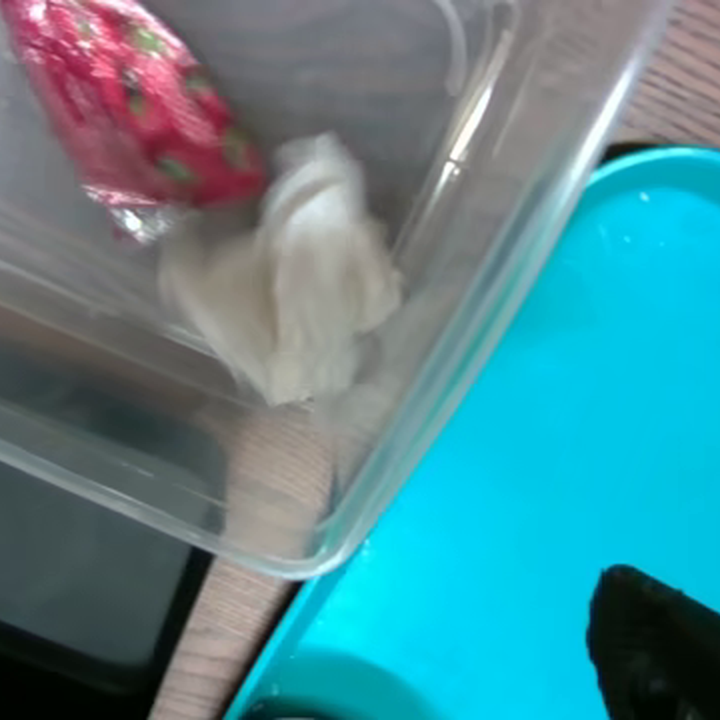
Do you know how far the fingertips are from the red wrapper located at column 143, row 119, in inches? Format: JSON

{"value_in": 6.9}

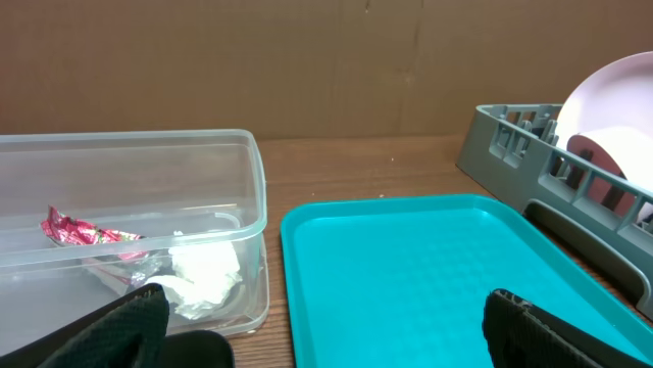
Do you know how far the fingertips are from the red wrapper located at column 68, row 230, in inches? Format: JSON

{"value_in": 12.8}

